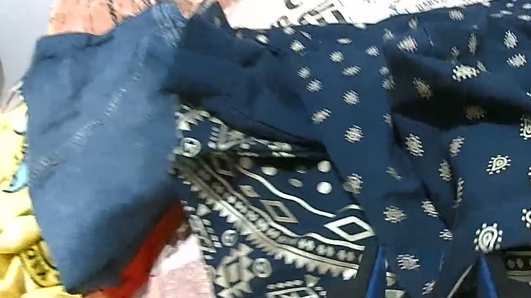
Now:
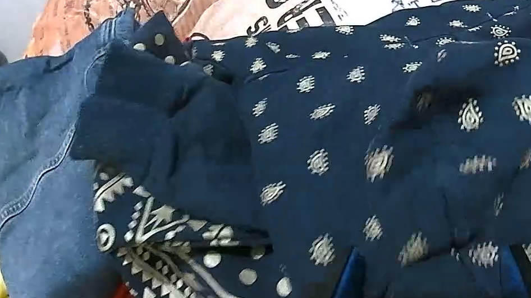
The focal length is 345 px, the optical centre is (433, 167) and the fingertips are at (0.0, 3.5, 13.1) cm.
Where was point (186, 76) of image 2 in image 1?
[249, 45]
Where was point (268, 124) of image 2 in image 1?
[312, 80]
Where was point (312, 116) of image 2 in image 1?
[345, 74]
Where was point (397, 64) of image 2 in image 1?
[400, 47]
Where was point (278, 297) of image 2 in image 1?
[320, 194]
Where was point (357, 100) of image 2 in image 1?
[375, 66]
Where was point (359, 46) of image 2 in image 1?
[371, 34]
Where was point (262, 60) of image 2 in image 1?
[300, 42]
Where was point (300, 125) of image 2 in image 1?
[336, 79]
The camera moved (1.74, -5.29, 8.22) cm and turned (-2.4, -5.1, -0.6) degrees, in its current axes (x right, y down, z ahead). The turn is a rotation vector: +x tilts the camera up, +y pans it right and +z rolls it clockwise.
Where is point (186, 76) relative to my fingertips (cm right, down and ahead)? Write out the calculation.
Same point in image 1: (249, 45)
Lens distortion: too large to triangulate
Estimated depth ≈ 14.8 cm
Right of the camera ≈ -13.5 cm
Down from the camera ≈ -4.9 cm
From the fingertips = (right, down, depth) − fingertips = (-13.5, -4.9, 14.8) − (0.0, 3.5, 13.1) = (-13.5, -8.4, 1.7) cm
Is that point where the fingertips would close? no
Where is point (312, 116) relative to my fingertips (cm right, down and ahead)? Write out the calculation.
Same point in image 1: (345, 74)
Lens distortion: small
With the camera's turn undone = (345, 74) rotated by (2.4, 5.1, 0.6) degrees = (377, 59)
Parallax in x = 377 − 312 = 65 px
Pixels from centre = 377 − 433 = -56 px
Depth = (focal length × move right − pixels from centre × move ahead) / parallax = (345 × 1.74 − (-56) × 8.22) / 65 = (600.3 − (-460.32)) / 65 = 1060.62 / 65 = 16.3 cm
Right of the camera ≈ -6.0 cm
Down from the camera ≈ -2.5 cm
From the fingertips = (right, down, depth) − fingertips = (-6.0, -2.5, 16.3) − (0.0, 3.5, 13.1) = (-6.0, -6.0, 3.2) cm
Is that point where the fingertips would close? no
